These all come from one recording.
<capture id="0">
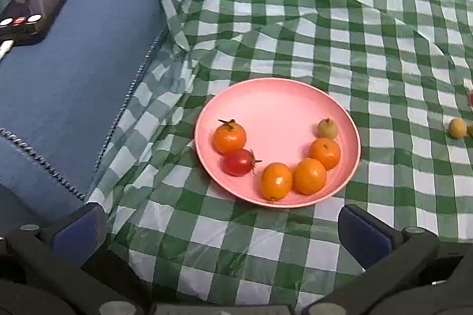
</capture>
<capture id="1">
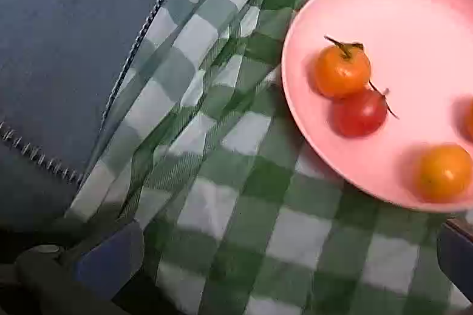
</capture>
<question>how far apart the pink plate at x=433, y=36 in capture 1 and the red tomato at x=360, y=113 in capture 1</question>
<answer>Roughly 10.7 cm.</answer>
